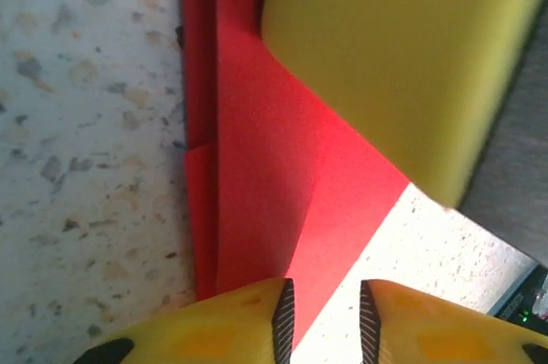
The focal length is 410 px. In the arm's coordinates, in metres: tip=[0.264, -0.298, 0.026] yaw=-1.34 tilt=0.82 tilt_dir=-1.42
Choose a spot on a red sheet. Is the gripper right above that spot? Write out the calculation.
Red sheet: pixel (304, 189)
Going straight down, the gripper lands at: (288, 267)
Offset right in the picture ~ 0.006 m
Offset up in the picture ~ 0.020 m
Picture right, in the arm's axes = (cos(yaw), sin(yaw)) = (cos(-1.34), sin(-1.34)) = (0.229, -0.973)
Picture up, in the arm's axes = (-sin(yaw), cos(yaw)) = (0.973, 0.229)
Move = offset right * picture right + offset up * picture up = 0.006 * (0.229, -0.973) + 0.020 * (0.973, 0.229) = (0.021, -0.001) m
Target = tip + move = (0.264, -0.298) + (0.021, -0.001) = (0.285, -0.299) m
Length of the move = sqrt(0.021**2 + (-0.001)**2) = 0.021 m
Lined up (within 0.02 m)? 0.021 >= 0.02, so no
